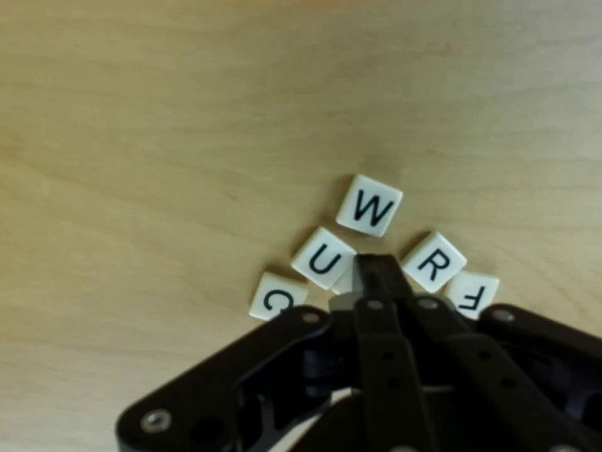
The range from the camera to the C-like tile at (278, 297) is 173 mm.
Of the two, the spot at pixel (365, 428) and the spot at pixel (110, 341), the one nearest the camera is the spot at pixel (365, 428).
The camera depth at the spot at pixel (286, 168) is 159 mm.
Of the spot at pixel (121, 326) and the spot at pixel (585, 358), the one farther from the camera is the spot at pixel (121, 326).
Straight-line distance, the spot at pixel (286, 168) to the spot at pixel (585, 358): 101 mm.
The spot at pixel (149, 159) has a depth from the camera of 154 mm.
